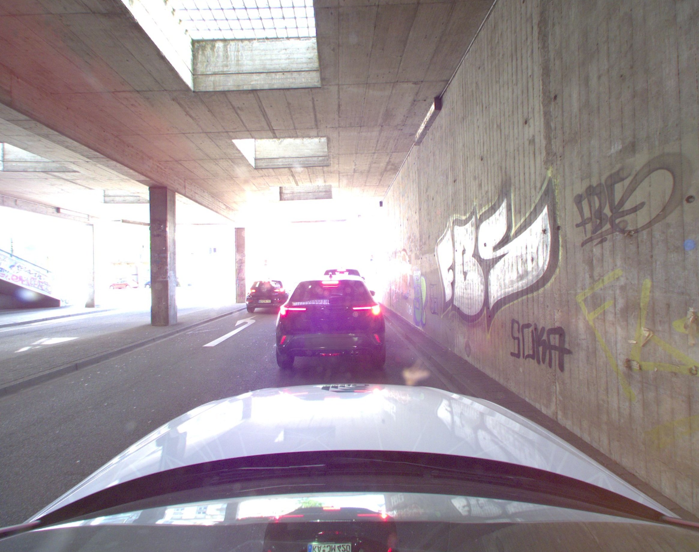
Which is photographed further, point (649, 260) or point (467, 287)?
point (467, 287)

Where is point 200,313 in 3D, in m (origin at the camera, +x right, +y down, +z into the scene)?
(-5.84, 1.43, 11.26)

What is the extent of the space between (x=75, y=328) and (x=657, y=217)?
508 inches

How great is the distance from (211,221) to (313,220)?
595 centimetres

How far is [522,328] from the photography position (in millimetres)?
3361

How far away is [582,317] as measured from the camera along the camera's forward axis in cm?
254

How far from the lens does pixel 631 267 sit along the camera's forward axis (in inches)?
83.1

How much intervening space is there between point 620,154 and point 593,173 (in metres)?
0.23

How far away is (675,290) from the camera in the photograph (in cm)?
186

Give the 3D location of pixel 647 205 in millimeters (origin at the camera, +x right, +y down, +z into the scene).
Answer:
(1992, -467, 2002)

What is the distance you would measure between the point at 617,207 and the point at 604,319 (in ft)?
2.78

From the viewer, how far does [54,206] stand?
1278 cm

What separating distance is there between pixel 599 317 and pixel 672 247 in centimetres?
72

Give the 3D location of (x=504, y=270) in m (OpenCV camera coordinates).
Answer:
(1.92, -0.07, 3.67)

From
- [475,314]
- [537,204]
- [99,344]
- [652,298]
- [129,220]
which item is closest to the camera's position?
[652,298]

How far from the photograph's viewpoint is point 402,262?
375 inches

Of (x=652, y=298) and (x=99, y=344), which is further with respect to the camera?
(x=99, y=344)

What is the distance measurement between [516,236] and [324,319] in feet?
8.92

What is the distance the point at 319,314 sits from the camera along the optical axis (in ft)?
14.1

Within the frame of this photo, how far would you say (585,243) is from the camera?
250 centimetres

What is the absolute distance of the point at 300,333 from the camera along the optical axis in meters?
4.32

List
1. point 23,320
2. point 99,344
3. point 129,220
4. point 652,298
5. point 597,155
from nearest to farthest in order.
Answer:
point 652,298, point 597,155, point 99,344, point 23,320, point 129,220
